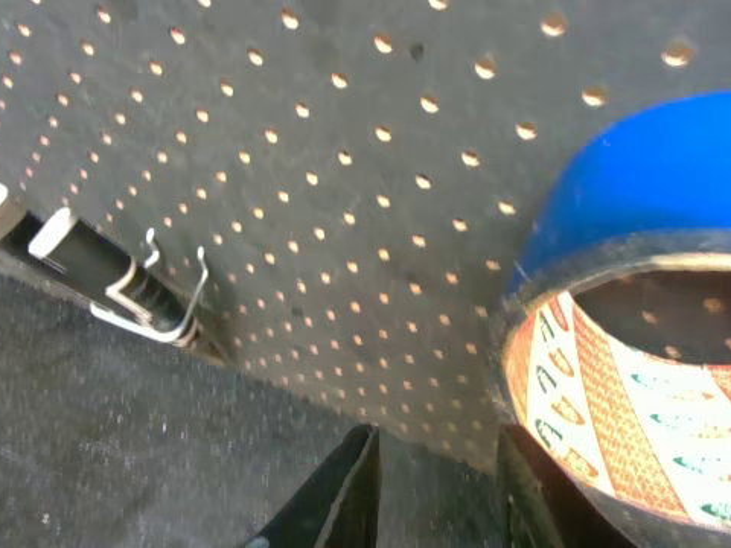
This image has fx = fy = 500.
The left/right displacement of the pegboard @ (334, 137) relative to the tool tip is 3.3 cm to the left.
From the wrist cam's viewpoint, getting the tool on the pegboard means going up.
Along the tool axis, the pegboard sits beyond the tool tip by 8.0 cm.
